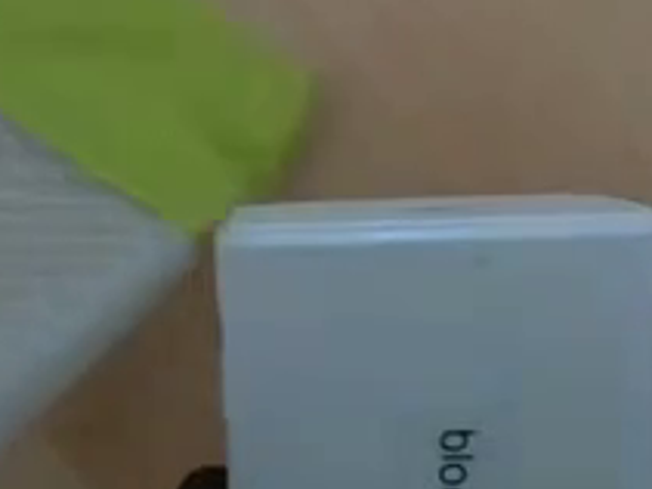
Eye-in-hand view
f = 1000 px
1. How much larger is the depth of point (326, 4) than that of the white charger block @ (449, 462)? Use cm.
5.1cm
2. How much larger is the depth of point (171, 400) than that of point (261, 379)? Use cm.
5.3cm
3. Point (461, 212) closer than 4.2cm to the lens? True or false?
false
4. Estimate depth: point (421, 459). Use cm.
8.1cm
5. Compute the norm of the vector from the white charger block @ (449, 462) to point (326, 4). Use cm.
7.1cm
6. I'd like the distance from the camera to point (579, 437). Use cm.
8.1cm
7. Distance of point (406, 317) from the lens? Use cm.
7.9cm
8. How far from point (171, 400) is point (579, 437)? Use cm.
6.7cm
